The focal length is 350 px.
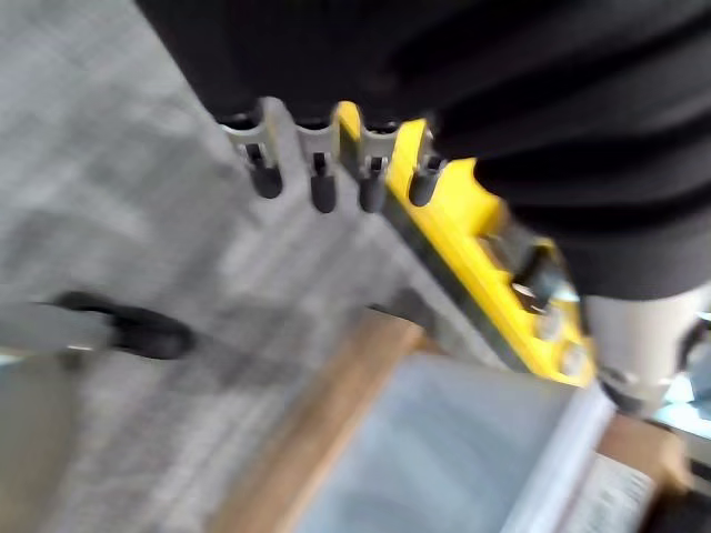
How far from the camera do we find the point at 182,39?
0.242 ft

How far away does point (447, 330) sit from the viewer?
3.153 feet

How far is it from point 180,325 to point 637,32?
617 millimetres

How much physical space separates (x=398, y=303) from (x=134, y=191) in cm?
55.4

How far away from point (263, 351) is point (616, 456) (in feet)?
1.767

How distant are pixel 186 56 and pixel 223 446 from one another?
695mm

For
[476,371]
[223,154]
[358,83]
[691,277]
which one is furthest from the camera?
[223,154]

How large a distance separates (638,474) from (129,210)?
680 millimetres

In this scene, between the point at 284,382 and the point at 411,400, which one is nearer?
the point at 411,400

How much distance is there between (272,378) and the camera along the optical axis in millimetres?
671

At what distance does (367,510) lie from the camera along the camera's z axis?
428mm

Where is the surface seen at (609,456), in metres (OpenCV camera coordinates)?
(0.225, 0.157, 0.317)

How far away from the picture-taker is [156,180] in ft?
1.723

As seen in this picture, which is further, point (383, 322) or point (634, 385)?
point (383, 322)

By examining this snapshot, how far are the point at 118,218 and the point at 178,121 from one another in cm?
17.0

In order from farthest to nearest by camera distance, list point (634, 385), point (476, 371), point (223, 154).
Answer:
point (223, 154) → point (476, 371) → point (634, 385)

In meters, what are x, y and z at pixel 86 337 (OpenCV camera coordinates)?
(-0.341, 0.064, 0.431)

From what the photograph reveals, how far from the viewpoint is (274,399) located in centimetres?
64.7

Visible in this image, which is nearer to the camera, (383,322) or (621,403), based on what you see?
(621,403)

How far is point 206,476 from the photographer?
0.631 meters

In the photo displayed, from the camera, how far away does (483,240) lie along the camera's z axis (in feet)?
1.912

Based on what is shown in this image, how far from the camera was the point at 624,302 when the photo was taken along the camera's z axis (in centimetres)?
10.8

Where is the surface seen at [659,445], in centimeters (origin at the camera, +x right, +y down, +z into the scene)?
(26.0, 14.1, 30.3)
